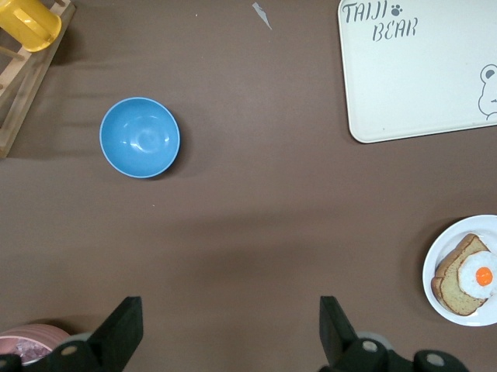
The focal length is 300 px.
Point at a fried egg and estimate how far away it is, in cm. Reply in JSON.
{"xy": [477, 273], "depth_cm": 54.4}
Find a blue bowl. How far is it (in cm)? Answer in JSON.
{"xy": [138, 129], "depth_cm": 54.6}
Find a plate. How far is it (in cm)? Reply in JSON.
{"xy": [482, 225], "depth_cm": 56.0}
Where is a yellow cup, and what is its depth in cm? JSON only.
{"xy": [26, 19], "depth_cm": 44.1}
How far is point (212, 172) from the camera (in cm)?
56.6
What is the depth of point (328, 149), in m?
0.563
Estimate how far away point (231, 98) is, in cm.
55.1
